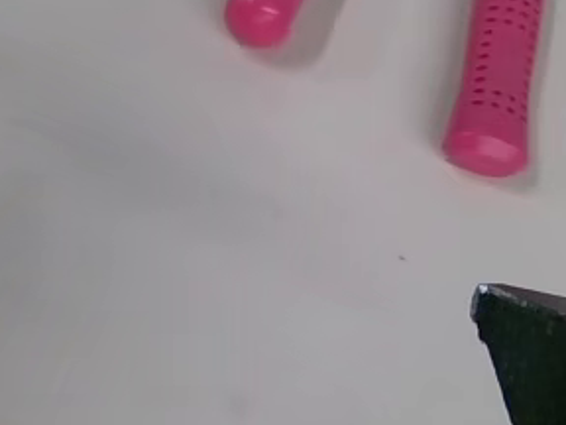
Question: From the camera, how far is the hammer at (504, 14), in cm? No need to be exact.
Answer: 25

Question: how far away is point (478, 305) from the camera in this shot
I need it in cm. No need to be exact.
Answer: 11

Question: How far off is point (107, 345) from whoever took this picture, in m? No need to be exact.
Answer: 0.19

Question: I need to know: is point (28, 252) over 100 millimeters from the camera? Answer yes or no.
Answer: Yes.

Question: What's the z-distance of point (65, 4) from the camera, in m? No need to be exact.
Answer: 0.24

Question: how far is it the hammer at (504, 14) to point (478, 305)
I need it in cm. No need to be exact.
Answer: 16

